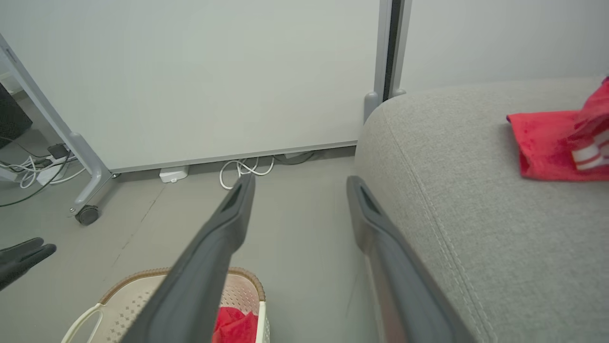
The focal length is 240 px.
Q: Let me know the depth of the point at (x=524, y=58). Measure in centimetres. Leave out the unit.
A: 60.4
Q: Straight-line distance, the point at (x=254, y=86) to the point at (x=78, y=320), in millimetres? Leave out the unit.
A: 596
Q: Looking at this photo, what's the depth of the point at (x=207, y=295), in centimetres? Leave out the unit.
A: 6.3
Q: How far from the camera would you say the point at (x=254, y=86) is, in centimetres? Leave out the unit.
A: 64.5
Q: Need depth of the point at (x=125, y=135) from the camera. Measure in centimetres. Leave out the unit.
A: 72.9
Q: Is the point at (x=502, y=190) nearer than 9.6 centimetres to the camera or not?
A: no
